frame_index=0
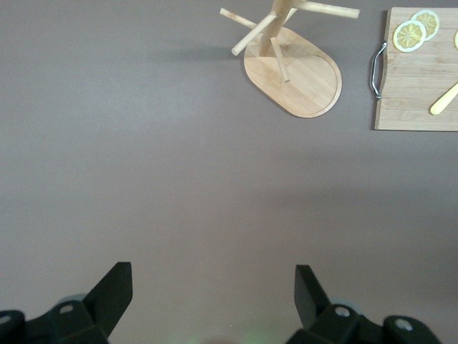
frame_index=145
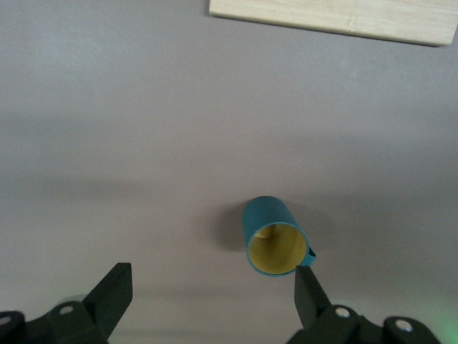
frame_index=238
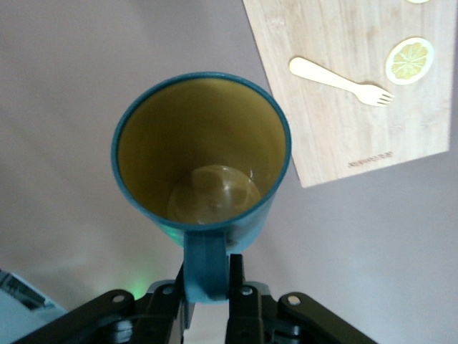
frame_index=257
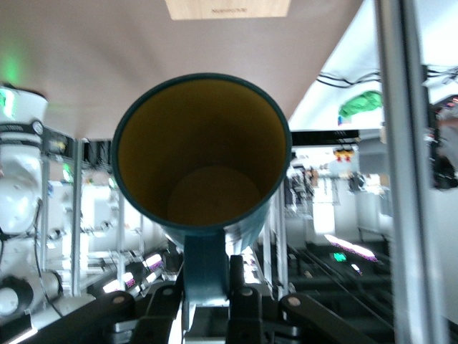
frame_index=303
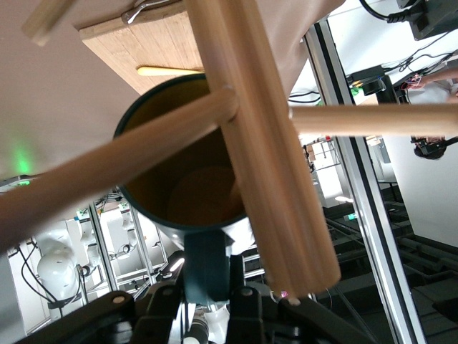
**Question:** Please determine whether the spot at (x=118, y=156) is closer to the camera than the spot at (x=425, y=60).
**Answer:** yes

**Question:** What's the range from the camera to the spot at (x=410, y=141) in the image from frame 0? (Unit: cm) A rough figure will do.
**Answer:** 60 centimetres

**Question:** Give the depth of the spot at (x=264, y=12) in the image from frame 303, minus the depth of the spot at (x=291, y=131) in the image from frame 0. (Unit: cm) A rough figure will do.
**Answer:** -17 centimetres

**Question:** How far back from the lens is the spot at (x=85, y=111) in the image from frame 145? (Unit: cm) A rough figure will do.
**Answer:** 38 centimetres

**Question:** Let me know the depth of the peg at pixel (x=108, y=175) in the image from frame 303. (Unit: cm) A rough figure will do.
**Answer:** 6 centimetres

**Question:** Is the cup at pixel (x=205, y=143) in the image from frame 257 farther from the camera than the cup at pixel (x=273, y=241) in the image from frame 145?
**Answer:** no

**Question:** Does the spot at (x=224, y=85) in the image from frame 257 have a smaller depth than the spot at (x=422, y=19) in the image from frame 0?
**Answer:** yes

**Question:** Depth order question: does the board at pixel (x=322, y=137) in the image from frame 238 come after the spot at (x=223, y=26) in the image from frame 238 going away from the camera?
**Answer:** yes

